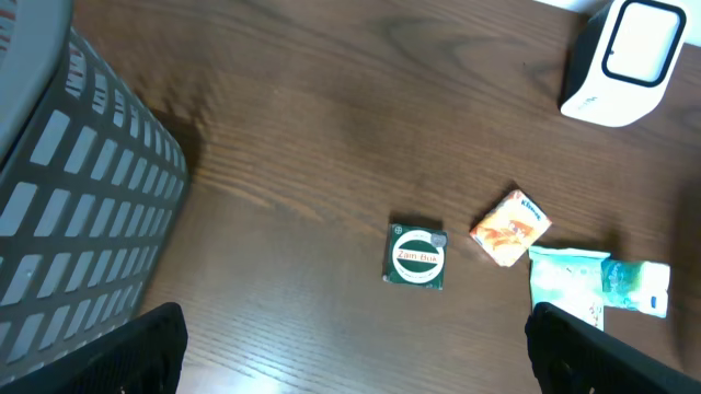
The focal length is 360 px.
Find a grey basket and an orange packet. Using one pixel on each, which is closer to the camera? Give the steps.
Grey basket: pixel (93, 171), depth ≈ 21.2 cm
Orange packet: pixel (515, 224), depth ≈ 38.9 cm
Comparison: 21.2 < 38.9
Closer: grey basket
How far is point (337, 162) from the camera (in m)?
0.419
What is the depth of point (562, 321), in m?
0.080
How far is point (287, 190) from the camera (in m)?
0.411
